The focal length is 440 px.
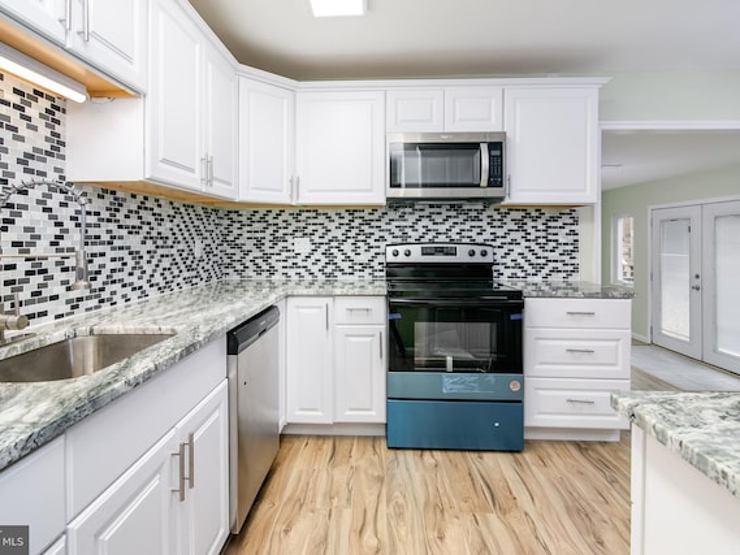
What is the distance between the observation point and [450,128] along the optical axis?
275 centimetres

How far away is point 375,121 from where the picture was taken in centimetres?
275

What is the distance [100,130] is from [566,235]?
2.81 metres

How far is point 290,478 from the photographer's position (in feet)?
7.01

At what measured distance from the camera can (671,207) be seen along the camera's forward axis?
5538 millimetres

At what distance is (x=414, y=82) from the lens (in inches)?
107

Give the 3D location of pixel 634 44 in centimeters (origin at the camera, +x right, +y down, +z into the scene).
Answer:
(157, -138, 265)

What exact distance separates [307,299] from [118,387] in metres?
1.70

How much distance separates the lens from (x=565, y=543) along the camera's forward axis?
1702 mm

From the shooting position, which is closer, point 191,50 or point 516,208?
point 191,50

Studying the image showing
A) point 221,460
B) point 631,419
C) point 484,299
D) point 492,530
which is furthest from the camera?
point 484,299

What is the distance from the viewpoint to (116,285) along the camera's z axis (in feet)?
6.06

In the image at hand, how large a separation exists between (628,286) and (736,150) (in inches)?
114

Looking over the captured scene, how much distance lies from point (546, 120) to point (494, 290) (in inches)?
45.2

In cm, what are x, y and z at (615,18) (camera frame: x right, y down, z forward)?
(130, -137, 236)

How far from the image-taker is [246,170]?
2.55 m

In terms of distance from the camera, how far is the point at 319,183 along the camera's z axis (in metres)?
2.77

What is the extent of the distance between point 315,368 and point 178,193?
4.01 ft

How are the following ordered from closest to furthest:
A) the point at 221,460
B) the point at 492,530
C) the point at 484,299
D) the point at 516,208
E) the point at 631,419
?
the point at 631,419 → the point at 221,460 → the point at 492,530 → the point at 484,299 → the point at 516,208

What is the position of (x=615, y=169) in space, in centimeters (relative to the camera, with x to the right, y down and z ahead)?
(289, -127, 524)

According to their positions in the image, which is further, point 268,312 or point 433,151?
point 433,151

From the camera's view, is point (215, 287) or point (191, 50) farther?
point (215, 287)

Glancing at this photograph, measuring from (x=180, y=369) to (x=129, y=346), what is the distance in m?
0.32
